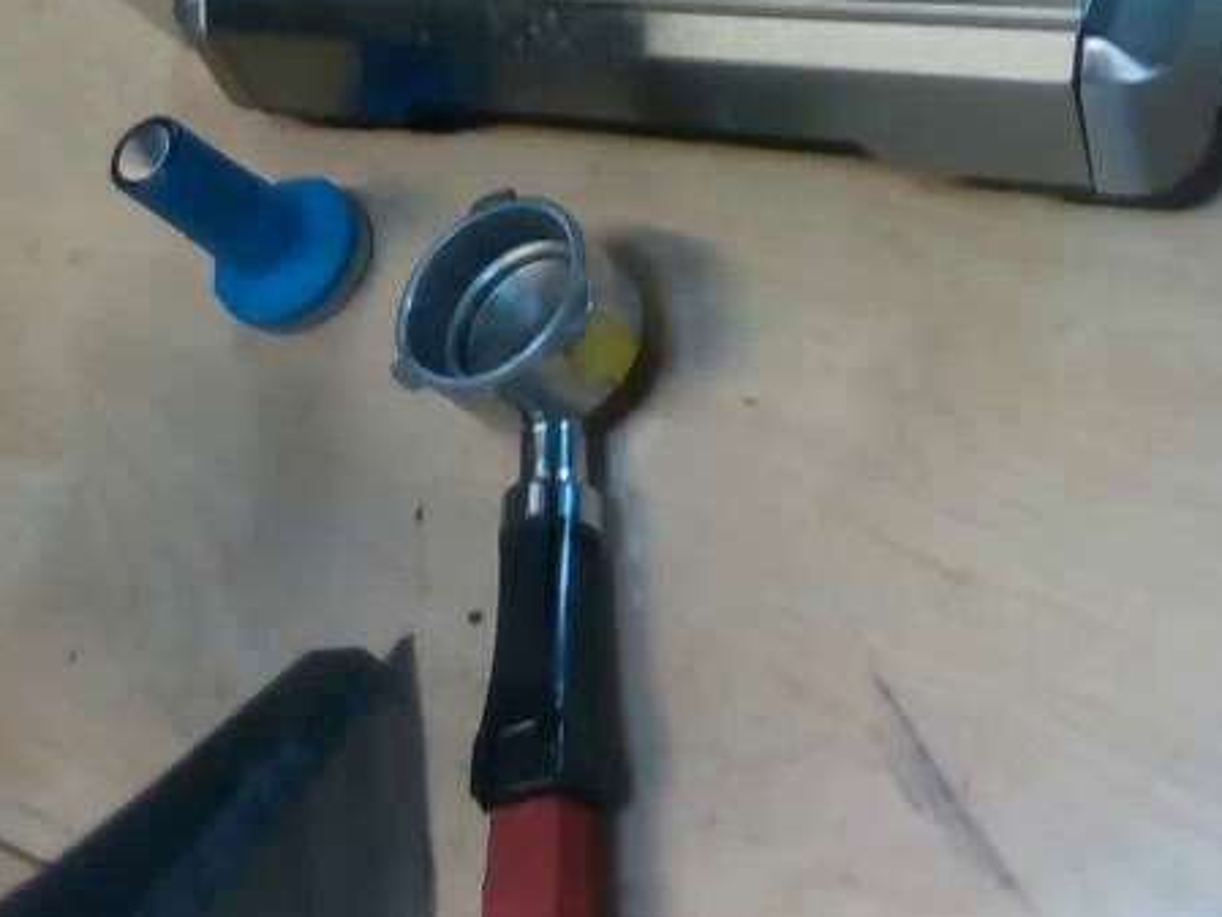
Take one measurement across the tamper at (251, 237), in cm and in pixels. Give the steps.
Physical size ≈ 7.4 cm
Opposite edges: (115, 184), (360, 281)
Size in the image = √((360 − 115)² + (281 − 184)²) = 264 px
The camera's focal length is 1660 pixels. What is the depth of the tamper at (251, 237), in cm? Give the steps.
Depth = focal length × physical size ÷ size in the image = 1660 × 7.4 ÷ 264 = 46.5 cm
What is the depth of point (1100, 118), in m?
0.385
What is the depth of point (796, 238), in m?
0.457
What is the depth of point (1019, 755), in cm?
37.4
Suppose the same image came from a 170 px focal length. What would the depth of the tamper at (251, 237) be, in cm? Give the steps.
Depth = focal length × physical size ÷ size in the image = 170 × 7.4 ÷ 264 = 4.8 cm
